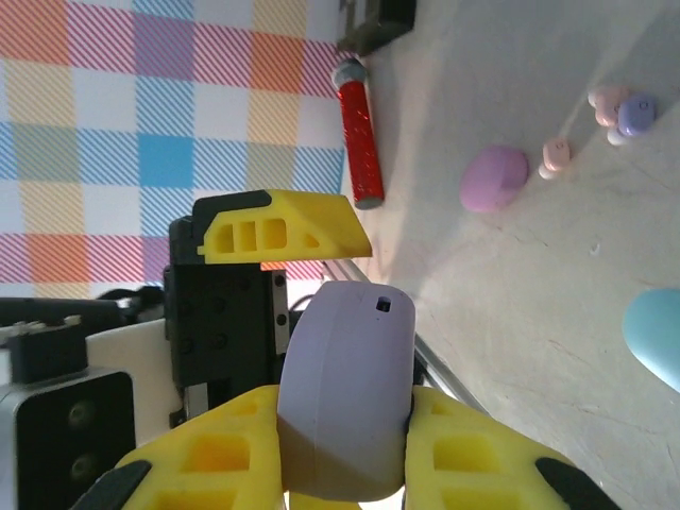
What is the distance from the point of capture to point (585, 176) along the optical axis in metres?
0.262

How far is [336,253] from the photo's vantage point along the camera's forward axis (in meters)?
0.134

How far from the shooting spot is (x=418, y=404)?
0.270 ft

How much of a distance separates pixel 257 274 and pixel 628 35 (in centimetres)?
24.7

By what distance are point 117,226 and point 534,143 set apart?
0.659 meters

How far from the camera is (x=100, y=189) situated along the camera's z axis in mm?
683

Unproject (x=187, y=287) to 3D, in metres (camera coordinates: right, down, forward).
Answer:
(-0.065, 0.014, 0.185)

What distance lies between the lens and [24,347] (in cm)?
13.7

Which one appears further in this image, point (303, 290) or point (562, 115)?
point (303, 290)

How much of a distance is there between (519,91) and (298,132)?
47.8cm

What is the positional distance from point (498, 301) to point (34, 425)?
311 mm

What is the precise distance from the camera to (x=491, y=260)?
349mm

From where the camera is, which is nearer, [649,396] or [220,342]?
[220,342]

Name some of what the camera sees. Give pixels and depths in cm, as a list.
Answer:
- pale blue case (655, 334): 19.6 cm
- closed lilac pebble-shaped charging case (350, 393): 8.2 cm
- lilac earbud (636, 114): 21.9 cm

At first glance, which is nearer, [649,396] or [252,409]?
[252,409]

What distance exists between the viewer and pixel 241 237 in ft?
0.488

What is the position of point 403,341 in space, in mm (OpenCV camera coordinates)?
(15, 18, 90)

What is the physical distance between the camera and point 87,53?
24.30 inches
